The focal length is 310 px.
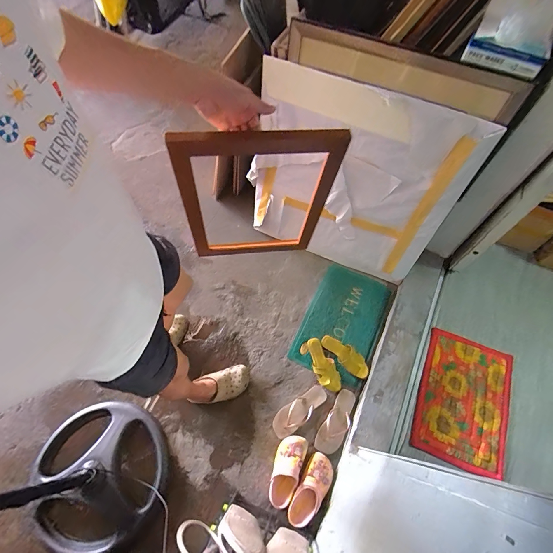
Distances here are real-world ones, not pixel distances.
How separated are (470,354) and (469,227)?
1.748 ft

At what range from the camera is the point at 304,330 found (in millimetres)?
1350

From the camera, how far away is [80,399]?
4.022 ft

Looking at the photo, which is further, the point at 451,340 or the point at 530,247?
the point at 530,247

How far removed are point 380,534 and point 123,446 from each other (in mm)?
913

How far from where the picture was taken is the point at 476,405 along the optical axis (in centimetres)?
122.7

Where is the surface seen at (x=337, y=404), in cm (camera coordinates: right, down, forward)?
(23.6, 49.8, 120.8)

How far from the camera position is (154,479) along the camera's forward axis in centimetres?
109.6

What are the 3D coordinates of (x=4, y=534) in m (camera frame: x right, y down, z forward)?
(-0.942, 0.894, 1.077)

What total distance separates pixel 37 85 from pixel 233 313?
1185mm

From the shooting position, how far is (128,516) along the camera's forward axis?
1025mm

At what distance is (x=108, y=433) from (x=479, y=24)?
1.750 m

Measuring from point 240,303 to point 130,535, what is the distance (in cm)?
88.7

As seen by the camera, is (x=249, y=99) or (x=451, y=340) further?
(x=451, y=340)

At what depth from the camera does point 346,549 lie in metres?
0.778

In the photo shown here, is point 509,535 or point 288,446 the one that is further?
point 288,446

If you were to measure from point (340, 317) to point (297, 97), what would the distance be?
869 millimetres

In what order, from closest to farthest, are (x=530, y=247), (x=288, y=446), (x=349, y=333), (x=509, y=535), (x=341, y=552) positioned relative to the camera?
1. (x=509, y=535)
2. (x=341, y=552)
3. (x=288, y=446)
4. (x=349, y=333)
5. (x=530, y=247)

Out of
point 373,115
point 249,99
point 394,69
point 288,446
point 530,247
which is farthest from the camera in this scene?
point 530,247

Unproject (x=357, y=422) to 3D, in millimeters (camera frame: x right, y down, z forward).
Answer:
(299, 536, 1145)

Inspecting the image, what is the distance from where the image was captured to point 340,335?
1.328 meters

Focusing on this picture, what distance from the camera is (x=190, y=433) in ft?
3.880

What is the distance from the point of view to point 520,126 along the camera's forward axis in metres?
0.865
